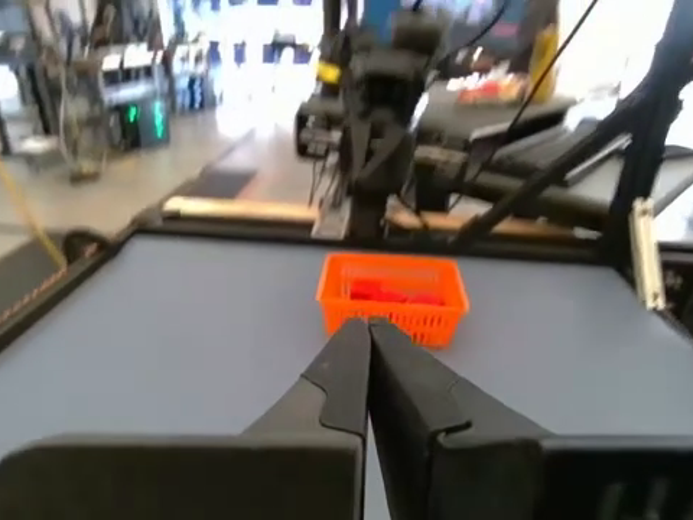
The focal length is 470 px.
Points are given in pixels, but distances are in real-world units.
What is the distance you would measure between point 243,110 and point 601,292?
5.39 meters

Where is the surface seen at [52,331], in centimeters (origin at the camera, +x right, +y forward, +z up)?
(-32.6, 49.7, -7.9)

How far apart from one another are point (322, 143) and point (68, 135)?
4414 mm

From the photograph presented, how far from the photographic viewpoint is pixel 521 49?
4.546ft

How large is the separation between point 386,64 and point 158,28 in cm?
529.6

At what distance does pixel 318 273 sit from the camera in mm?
646

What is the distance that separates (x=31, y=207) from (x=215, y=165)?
4.706 feet

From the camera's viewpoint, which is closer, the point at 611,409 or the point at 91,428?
the point at 91,428

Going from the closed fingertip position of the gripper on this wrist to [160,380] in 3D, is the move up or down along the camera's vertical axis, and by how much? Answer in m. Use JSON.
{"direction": "down", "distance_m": 0.096}

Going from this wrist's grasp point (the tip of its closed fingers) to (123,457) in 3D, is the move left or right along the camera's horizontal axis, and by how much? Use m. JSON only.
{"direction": "left", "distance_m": 0.021}

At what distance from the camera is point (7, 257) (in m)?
2.35

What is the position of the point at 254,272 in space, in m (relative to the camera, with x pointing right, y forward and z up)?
(-0.128, 0.642, -0.017)

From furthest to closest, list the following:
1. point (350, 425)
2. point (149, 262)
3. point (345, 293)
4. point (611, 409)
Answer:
1. point (149, 262)
2. point (345, 293)
3. point (611, 409)
4. point (350, 425)

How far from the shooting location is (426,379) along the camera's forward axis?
0.244 feet

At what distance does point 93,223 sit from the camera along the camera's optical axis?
279.8 cm

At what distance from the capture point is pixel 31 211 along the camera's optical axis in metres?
2.93

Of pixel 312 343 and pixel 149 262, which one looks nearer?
pixel 312 343

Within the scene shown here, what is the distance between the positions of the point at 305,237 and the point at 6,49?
409.9 centimetres

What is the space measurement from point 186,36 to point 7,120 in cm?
198.0

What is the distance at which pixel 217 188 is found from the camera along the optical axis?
3.44 meters

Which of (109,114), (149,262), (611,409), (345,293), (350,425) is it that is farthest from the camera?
(109,114)

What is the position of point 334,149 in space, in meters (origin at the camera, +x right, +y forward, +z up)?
(-0.014, 0.505, 0.119)

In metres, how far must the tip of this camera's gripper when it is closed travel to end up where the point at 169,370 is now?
0.40

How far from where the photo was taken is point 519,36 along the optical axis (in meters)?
1.37

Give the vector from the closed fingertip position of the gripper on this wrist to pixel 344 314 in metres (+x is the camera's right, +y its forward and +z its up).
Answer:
(-0.007, 0.380, -0.037)

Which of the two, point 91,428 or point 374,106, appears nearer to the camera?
point 91,428

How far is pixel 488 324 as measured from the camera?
21.79 inches
